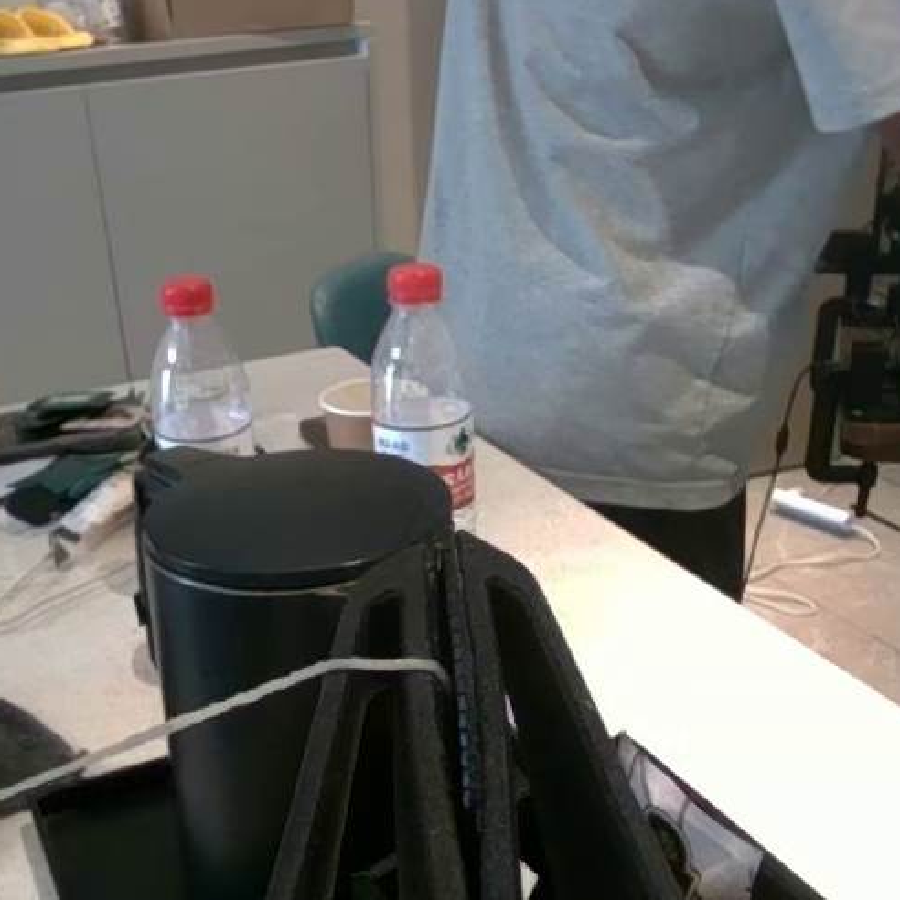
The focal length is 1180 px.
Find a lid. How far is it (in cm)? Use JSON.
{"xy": [288, 518], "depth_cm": 43.9}
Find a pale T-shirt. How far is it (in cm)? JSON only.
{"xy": [661, 88], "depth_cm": 80.3}
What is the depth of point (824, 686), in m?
0.643
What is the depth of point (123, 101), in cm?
200.4
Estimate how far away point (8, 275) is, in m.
2.035
